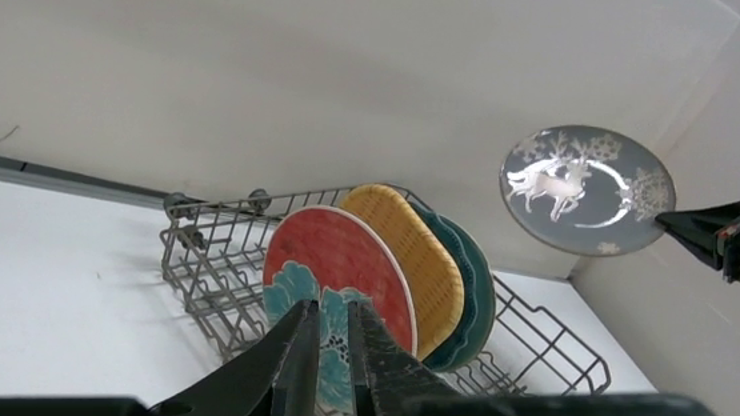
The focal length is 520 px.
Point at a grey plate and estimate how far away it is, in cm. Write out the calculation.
Pixel: (586, 190)
Edge pixels: (504, 163), (657, 214)
Apparent size = sqrt((657 - 504)^2 + (214 - 163)^2) = 161 px
Real size: about 18.9 cm
Depth = focal length * real size / apparent size = 520 * 18.9 / 161 = 61.0 cm
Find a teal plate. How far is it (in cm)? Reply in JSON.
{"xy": [471, 334], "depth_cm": 56.0}
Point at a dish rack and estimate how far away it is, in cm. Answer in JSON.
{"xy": [216, 240], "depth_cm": 69.6}
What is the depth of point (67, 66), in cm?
62.6
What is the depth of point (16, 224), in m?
0.59
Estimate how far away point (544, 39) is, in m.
0.77
